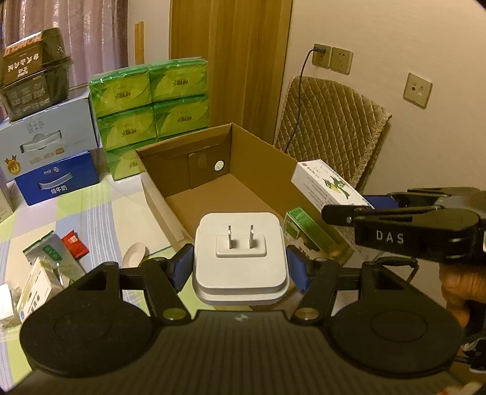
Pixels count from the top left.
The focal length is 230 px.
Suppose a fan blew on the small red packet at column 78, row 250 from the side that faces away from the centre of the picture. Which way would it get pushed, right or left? right
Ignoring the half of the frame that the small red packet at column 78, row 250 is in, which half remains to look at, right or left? right
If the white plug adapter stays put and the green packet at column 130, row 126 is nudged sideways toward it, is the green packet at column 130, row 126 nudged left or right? right
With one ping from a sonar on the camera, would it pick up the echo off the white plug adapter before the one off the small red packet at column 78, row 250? yes
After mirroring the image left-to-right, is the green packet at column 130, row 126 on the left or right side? right
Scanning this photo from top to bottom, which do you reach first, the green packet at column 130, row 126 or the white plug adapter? the green packet
